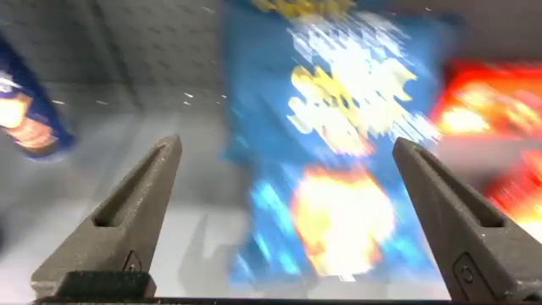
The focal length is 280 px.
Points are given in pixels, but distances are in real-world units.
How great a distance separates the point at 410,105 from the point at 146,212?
23.7cm

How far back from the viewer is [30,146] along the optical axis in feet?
1.248

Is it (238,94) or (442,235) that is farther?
(238,94)

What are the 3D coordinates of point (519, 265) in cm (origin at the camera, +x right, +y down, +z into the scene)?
(6.1, 2.8, 6.7)

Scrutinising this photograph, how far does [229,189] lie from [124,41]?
243 mm

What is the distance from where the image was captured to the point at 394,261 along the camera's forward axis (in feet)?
0.961

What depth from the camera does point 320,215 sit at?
0.834 ft

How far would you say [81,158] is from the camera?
413 millimetres

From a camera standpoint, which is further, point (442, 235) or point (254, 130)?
point (254, 130)

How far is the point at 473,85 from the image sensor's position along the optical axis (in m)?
0.394

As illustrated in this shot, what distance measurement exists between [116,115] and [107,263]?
1.526 ft

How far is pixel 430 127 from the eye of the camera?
26.0cm

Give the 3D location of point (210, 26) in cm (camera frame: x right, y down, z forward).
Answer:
(-7.6, -16.2, 35.4)

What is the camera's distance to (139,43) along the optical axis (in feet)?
1.208

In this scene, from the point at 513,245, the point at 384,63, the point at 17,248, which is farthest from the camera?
the point at 17,248

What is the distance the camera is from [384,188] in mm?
262

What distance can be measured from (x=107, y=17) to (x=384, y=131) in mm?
353

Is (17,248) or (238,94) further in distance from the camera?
(17,248)

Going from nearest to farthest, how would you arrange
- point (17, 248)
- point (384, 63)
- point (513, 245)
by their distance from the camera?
point (513, 245) < point (384, 63) < point (17, 248)

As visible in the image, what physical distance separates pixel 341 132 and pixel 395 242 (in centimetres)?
13.2

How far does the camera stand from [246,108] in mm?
247

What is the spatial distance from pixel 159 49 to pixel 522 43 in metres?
0.492

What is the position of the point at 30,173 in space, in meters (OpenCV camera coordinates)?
(-0.338, 0.029, 0.388)
